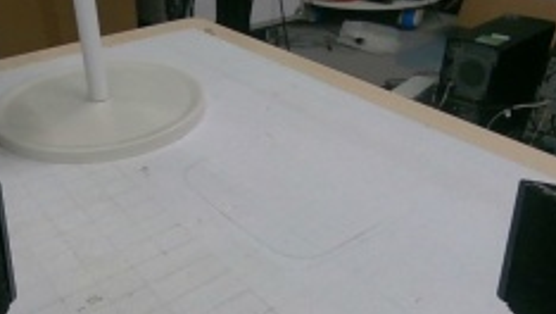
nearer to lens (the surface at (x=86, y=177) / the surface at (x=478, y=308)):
surface at (x=478, y=308)
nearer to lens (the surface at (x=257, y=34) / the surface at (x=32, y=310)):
surface at (x=32, y=310)
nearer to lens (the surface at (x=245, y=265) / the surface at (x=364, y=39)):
surface at (x=245, y=265)
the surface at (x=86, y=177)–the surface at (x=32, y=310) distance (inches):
5.6
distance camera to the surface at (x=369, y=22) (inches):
118.0
